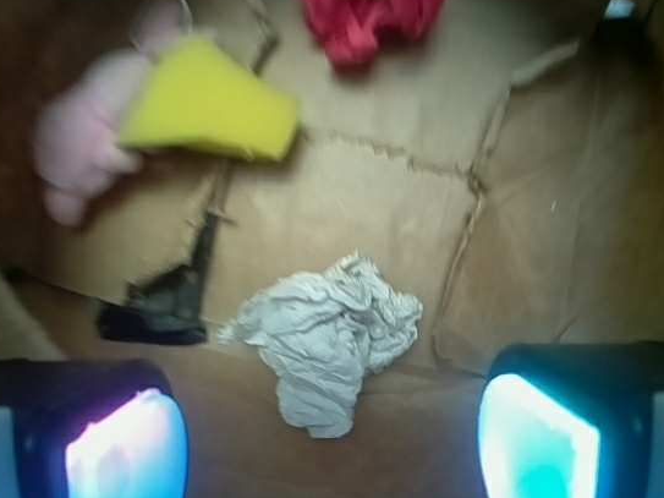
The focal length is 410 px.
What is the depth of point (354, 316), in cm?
13.7
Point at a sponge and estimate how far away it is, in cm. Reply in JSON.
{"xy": [201, 102], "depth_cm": 13.2}
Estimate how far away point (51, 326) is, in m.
0.172
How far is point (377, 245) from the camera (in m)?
0.170
